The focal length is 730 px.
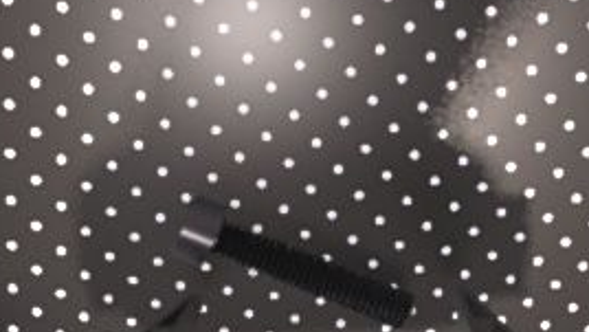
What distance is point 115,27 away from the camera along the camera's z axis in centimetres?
16.9

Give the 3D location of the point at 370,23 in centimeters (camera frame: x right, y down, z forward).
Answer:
(1.7, -3.2, 16.5)

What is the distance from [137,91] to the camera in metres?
0.17

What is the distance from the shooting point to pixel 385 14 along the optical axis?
16.4 cm

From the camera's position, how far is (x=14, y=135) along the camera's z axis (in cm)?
17.8

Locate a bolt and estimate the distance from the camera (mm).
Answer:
(286, 264), 172 mm

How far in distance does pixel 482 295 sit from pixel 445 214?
25 millimetres

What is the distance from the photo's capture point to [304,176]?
17.7 cm

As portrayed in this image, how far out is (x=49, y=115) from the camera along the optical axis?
0.577 ft

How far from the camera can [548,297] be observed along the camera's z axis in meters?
0.18

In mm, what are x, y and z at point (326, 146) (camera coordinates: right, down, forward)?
(8, -5, 174)

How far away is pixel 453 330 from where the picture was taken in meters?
0.19
